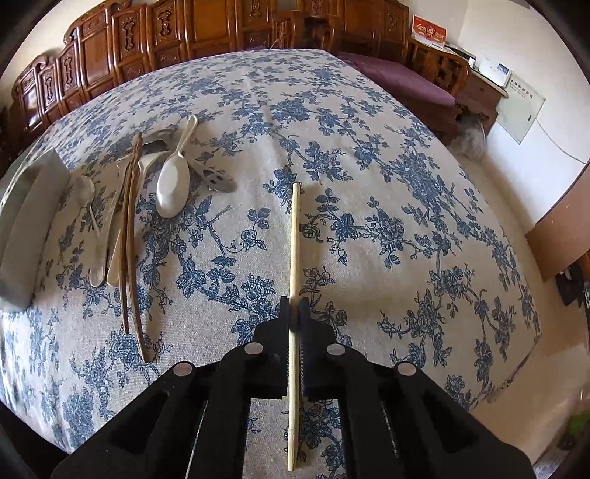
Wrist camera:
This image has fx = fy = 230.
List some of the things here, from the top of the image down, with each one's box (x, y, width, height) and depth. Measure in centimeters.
- purple seat cushion: [338, 52, 117, 55]; 62.7 cm
- white spoon: [156, 115, 42, 103]; 15.4 cm
- brown wooden chopstick: [119, 132, 28, 230]; 12.8 cm
- white spoon: [106, 150, 64, 137]; 16.3 cm

